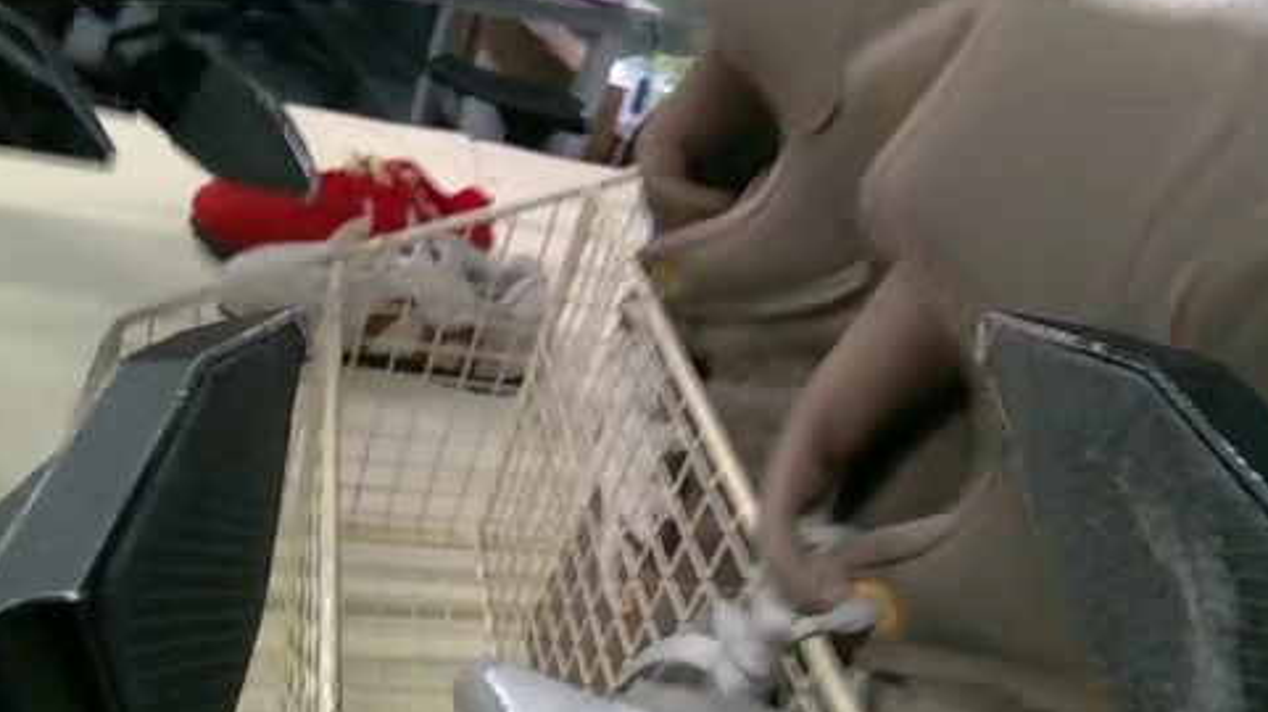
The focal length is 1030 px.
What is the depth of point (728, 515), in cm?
21.8
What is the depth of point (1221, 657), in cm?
6.9
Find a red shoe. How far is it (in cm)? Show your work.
Location: (402, 196)
Edge pixels: (192, 225), (437, 184)
Span in the image = √((437 - 192)² + (225 - 184)²) = 248 px
Actual span ≈ 13.0 cm
Distance from the camera = focal length · actual span / span in the image = 1030 · 13.0 / 248 = 54.0 cm
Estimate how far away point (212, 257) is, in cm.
55.3
